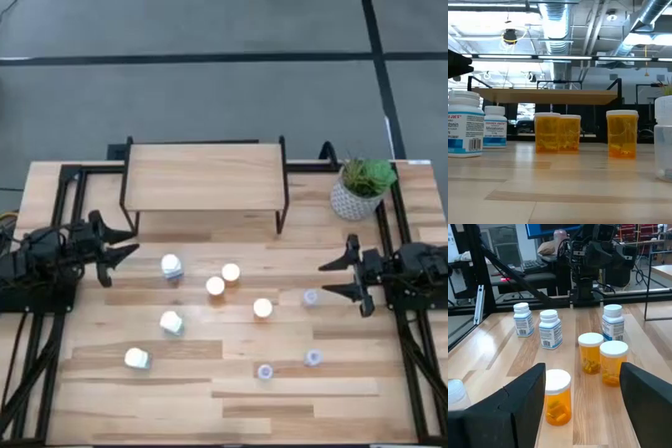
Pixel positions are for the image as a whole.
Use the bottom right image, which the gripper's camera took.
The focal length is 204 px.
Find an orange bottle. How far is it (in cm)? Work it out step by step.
Position in the image: (557, 397)
Edge pixels: (558, 369), (558, 425)
Span in pixels = 425 - 369 = 56 px
Real span ≈ 7.6 cm
Distance from the camera = focal length · real span / span in pixels = 204 · 7.6 / 56 = 27.7 cm
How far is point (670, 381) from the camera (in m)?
0.34
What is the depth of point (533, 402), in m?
0.08
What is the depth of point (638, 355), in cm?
42.0
